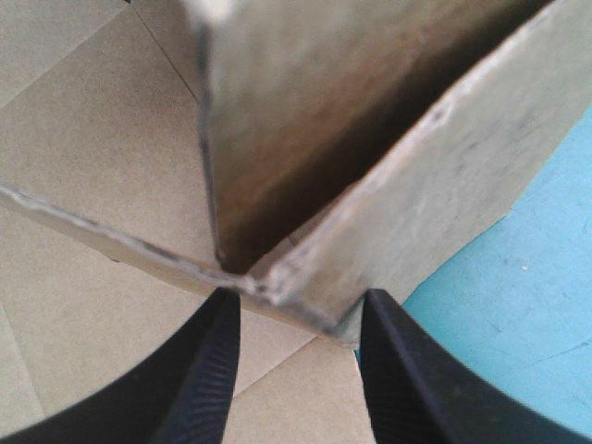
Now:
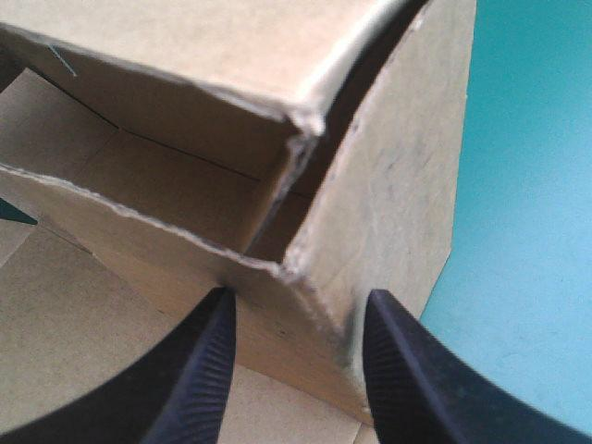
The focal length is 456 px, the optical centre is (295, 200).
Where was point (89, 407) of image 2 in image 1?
on the gripper
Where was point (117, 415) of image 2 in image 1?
on the gripper
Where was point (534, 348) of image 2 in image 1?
out of view
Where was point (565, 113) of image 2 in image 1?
out of view
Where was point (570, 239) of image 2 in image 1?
out of view
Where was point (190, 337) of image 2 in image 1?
on the gripper
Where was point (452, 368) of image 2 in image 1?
on the gripper
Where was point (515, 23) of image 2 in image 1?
out of view
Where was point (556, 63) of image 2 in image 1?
out of view
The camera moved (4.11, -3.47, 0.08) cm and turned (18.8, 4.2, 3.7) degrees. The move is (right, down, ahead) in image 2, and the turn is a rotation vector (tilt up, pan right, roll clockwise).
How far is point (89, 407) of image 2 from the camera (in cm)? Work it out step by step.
In image 1: it moves with the camera, so can't triangulate
Depth ≈ 6.7 cm
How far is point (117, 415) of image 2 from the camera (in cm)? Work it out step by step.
In image 1: it moves with the camera, so can't triangulate
Depth ≈ 6.5 cm
